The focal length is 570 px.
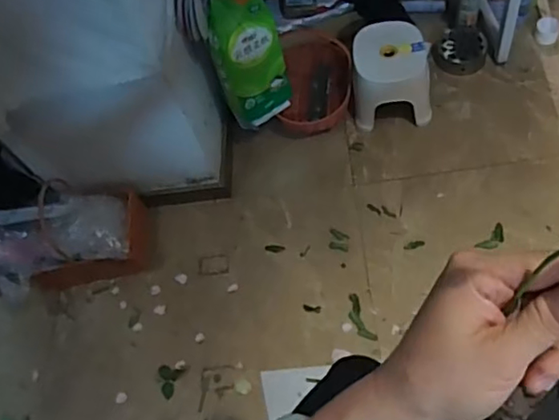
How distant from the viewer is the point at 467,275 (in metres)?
0.270

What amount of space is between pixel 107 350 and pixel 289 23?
0.972 metres

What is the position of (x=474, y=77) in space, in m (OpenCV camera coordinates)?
(0.543, -0.369, 1.556)

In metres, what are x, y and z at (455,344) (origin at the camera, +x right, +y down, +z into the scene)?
(0.080, 0.060, 0.268)

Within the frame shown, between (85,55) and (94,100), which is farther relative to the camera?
(94,100)

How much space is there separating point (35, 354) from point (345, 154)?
910 mm

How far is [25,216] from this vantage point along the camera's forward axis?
135.8 centimetres

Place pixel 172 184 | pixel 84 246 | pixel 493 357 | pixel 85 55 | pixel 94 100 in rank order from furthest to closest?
1. pixel 172 184
2. pixel 84 246
3. pixel 94 100
4. pixel 85 55
5. pixel 493 357

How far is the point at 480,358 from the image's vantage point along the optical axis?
0.261 m

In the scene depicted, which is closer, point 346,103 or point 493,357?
point 493,357

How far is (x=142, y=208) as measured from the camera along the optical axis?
4.750ft

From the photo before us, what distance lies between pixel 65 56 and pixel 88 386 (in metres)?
0.748

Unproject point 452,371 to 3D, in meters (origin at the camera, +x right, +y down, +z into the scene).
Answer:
(0.079, 0.072, 0.267)

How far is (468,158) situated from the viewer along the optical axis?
57.49 inches

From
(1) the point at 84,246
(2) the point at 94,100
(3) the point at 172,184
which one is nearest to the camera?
(2) the point at 94,100

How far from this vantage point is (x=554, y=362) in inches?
10.66

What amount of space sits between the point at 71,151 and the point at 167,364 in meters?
0.545

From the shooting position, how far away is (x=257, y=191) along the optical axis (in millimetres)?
1528

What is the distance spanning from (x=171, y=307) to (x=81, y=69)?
609mm

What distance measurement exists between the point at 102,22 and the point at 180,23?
270mm

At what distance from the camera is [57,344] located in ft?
4.684

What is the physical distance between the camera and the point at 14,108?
111.4 cm

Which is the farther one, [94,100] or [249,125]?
[249,125]
